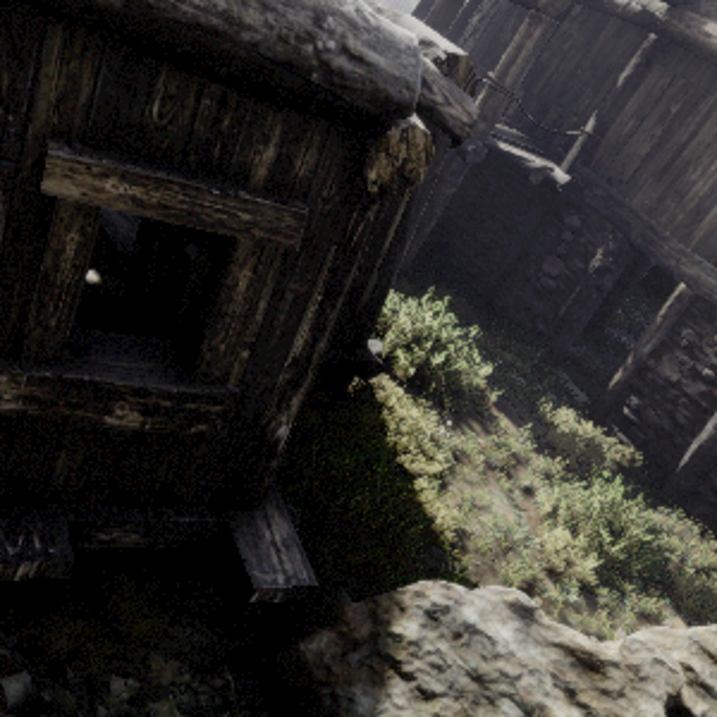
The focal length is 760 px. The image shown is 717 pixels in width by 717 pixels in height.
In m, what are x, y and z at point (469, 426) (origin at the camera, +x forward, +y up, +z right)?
(9.27, -0.87, 1.35)

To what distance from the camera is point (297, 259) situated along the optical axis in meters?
4.29

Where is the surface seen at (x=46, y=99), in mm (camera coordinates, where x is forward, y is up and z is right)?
(3277, 1056, -1293)

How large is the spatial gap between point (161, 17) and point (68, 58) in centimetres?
41

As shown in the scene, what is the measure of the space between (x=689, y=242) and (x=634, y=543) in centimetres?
481

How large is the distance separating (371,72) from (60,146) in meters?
1.50

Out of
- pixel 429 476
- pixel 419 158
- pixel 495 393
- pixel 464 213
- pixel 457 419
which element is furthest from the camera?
pixel 464 213

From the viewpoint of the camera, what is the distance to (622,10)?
12.5 meters

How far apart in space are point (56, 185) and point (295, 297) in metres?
1.46

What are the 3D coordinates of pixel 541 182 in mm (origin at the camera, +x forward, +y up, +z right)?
(13306, 2897, 3090)

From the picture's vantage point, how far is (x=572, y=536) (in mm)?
8120

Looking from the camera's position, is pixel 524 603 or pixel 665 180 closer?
pixel 524 603

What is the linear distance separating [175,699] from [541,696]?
84.0 inches

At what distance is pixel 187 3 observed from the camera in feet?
10.7

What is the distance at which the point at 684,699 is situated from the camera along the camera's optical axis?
4.56 meters

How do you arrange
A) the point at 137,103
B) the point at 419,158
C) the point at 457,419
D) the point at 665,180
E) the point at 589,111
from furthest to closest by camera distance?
the point at 589,111, the point at 665,180, the point at 457,419, the point at 419,158, the point at 137,103

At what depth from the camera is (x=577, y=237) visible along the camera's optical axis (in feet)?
40.8

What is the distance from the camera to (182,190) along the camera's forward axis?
12.0ft

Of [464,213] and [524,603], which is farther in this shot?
[464,213]

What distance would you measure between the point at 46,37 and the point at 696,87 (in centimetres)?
1040

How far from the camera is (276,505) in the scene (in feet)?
17.3

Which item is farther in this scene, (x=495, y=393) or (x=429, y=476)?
(x=495, y=393)

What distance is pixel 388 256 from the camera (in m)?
7.63
